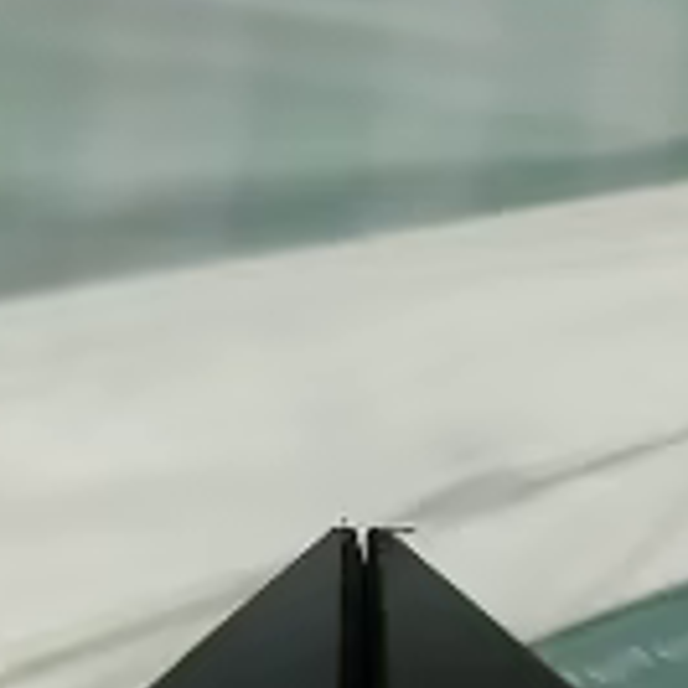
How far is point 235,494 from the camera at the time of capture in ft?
0.971

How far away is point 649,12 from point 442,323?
11.8 centimetres

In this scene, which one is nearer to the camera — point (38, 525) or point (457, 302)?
point (38, 525)

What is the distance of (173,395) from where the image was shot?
0.927 ft

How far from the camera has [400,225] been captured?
318 mm

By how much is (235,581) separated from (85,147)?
10.8 cm

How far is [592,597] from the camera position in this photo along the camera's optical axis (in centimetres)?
38.3

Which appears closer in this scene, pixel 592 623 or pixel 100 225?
pixel 100 225

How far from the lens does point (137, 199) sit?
27.2 centimetres

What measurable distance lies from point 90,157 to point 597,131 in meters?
0.160

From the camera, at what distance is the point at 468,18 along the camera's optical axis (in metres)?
0.325

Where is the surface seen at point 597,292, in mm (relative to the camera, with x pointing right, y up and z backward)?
(75, 15, -367)

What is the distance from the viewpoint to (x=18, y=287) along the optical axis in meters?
0.257

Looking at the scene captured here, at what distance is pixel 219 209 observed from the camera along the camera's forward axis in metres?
0.285

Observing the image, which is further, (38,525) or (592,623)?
(592,623)

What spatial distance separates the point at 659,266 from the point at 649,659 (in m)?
0.130

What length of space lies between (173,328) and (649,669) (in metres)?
0.218

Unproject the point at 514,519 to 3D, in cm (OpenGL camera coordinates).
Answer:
(4.9, -5.1, -35.7)

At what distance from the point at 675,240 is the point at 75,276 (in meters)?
0.202

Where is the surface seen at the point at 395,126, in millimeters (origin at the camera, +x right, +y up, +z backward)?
(13, 55, -314)

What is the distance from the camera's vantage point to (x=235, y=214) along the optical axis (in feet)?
0.944
